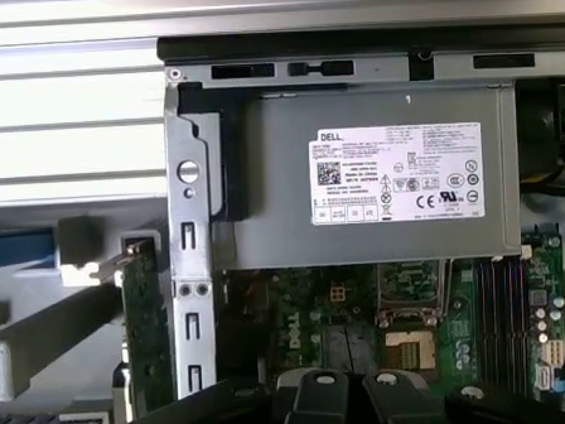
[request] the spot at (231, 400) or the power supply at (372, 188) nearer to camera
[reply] spot at (231, 400)
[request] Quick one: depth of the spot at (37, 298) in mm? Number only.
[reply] 384
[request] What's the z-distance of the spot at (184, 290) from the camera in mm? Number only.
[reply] 212
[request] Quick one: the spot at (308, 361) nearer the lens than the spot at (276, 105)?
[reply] No.
